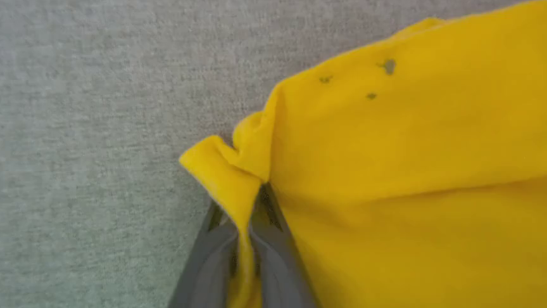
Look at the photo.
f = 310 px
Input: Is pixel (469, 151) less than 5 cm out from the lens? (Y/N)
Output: N.
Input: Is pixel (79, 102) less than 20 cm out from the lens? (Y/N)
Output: Y.
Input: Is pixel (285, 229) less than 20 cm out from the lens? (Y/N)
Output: Y.
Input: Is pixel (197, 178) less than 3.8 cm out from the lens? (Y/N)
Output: N.
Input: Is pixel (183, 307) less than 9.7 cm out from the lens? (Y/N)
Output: Y.
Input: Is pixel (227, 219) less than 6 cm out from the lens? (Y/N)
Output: N.
